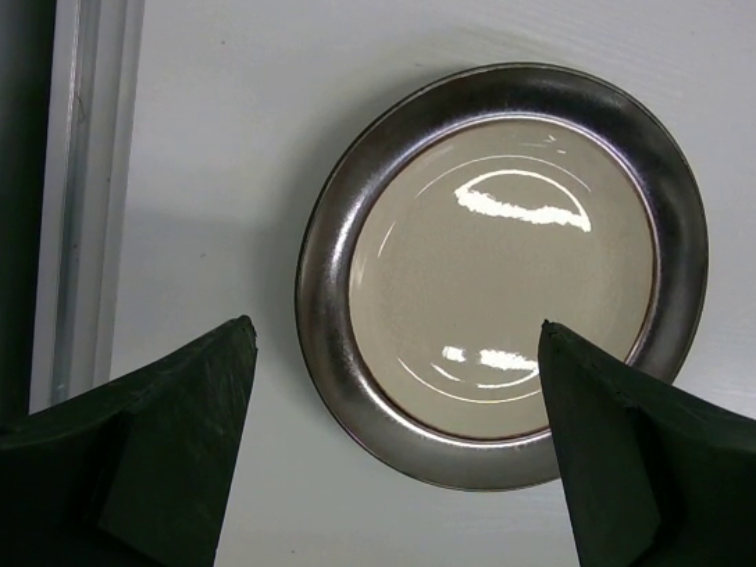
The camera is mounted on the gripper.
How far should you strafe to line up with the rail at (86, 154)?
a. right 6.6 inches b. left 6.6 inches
b
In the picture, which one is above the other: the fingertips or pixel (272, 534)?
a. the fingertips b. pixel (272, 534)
a
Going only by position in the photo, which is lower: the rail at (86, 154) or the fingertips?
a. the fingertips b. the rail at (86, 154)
a
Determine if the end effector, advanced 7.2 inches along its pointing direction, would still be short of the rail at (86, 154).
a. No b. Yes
a
